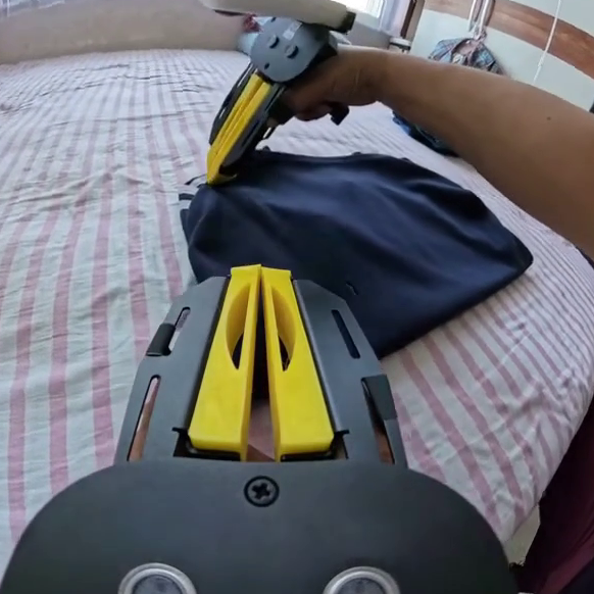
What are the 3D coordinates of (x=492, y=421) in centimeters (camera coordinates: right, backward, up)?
(22.3, -27.1, -14.1)

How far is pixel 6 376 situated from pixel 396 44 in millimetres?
3184

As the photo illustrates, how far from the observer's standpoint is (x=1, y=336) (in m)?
0.187

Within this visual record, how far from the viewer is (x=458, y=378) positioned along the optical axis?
0.989 feet

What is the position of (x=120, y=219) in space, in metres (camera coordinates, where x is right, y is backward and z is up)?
(-0.236, -0.329, 0.102)

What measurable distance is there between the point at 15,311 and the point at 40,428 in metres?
0.132

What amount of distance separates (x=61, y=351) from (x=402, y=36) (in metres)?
3.285

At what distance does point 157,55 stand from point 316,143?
1286mm

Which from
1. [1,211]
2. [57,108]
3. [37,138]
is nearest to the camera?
[1,211]

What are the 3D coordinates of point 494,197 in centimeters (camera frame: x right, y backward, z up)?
(59.9, -72.3, 27.4)

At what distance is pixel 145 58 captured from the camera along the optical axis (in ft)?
3.239

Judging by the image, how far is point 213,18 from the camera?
1327mm

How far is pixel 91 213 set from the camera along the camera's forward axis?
0.321 meters

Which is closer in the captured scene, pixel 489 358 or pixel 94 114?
pixel 489 358

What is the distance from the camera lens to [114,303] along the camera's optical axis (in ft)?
0.837

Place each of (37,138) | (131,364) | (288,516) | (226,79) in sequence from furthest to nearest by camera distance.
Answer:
(226,79) → (37,138) → (131,364) → (288,516)

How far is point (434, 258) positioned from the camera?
40.9 centimetres

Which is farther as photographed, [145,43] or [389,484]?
[145,43]

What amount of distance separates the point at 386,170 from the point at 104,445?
2.072ft

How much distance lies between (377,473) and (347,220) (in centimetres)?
36.6

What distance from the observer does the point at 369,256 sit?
359 millimetres

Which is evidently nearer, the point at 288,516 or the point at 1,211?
the point at 288,516

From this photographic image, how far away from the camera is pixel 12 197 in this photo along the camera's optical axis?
0.948 ft
